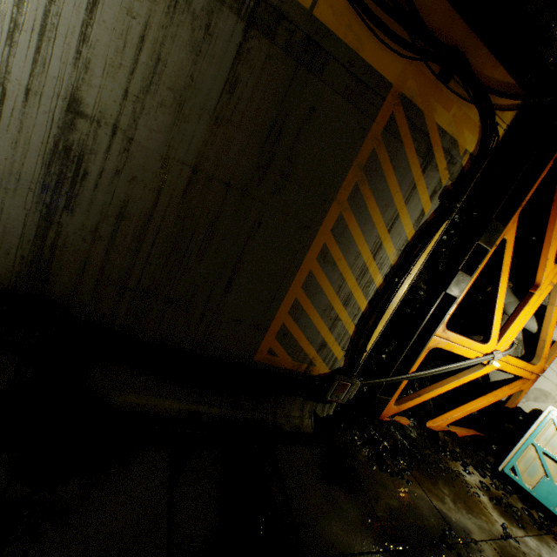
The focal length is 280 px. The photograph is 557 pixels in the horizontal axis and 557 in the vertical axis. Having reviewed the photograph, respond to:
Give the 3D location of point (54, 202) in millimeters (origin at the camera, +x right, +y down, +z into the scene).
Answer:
(-2458, -835, 3055)

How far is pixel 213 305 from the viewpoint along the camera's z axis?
13.2ft

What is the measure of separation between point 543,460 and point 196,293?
8.41m

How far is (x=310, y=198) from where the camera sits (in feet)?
12.7

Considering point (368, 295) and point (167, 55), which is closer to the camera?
point (167, 55)

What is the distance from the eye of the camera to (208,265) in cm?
380

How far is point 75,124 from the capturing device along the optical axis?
287 cm

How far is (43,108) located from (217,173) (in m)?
1.75

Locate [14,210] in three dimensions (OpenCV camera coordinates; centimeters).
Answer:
(-282, -73, 298)

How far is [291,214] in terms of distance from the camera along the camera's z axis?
3.87 m

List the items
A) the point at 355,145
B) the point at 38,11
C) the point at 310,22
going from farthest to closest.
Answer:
the point at 355,145, the point at 310,22, the point at 38,11

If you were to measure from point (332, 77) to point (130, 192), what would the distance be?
9.12ft

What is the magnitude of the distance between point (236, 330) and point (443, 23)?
194 inches

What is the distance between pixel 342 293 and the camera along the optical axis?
4.62 metres

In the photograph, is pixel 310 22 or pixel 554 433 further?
pixel 554 433

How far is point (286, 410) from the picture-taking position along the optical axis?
16.7 feet

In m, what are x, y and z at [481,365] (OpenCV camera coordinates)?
(4.90, 2.09, 6.71)

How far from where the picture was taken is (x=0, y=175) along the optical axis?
2844 millimetres

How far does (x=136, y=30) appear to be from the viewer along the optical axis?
8.99 ft

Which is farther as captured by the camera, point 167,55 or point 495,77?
point 495,77

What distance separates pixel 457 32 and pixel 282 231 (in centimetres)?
342

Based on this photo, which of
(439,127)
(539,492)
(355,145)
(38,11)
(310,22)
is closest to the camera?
(38,11)

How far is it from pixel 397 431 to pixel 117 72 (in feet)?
25.3
